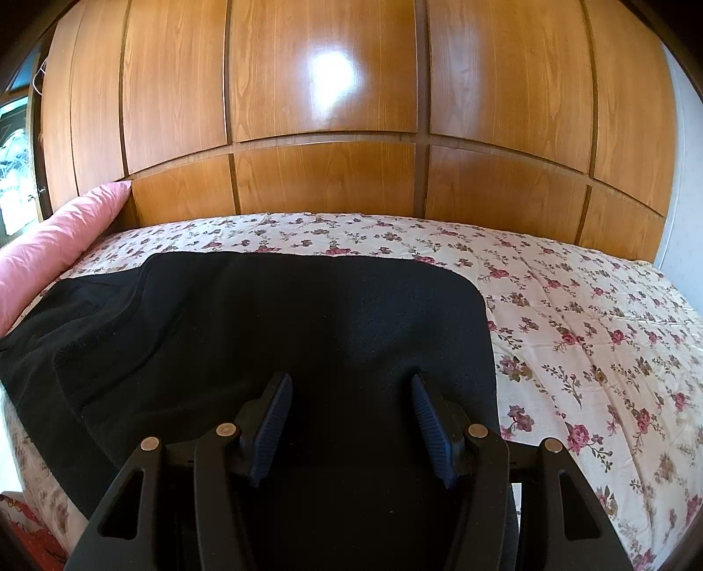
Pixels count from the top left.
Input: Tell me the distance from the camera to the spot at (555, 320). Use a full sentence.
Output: The spot at (555, 320) lies at roughly 209 millimetres from the camera.
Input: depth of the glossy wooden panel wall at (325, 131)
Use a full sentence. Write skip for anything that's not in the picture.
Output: Along the camera's viewing axis, the glossy wooden panel wall at (325, 131) is 422 millimetres out.
